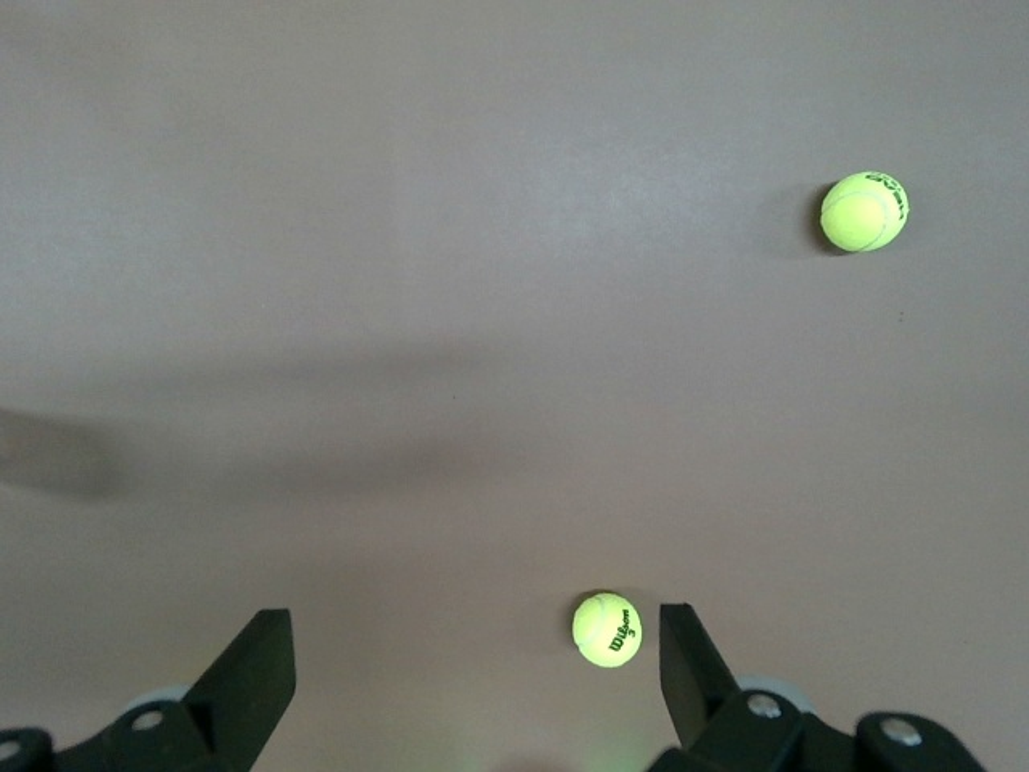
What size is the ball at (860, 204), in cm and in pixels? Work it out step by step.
True size ~ 6.6 cm
Opposite edges: (847, 177), (881, 246)
Apparent size = sqrt((881 - 847)**2 + (246 - 177)**2) = 77 px
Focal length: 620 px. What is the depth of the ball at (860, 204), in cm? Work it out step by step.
Distance from the camera = focal length * true size / apparent size = 620 * 6.6 / 77 = 53.1 cm
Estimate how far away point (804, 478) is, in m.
0.619
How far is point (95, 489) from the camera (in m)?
0.615
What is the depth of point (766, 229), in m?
0.567
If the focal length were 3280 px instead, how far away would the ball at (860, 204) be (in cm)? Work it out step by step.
Distance from the camera = focal length * true size / apparent size = 3280 * 6.6 / 77 = 281.1 cm
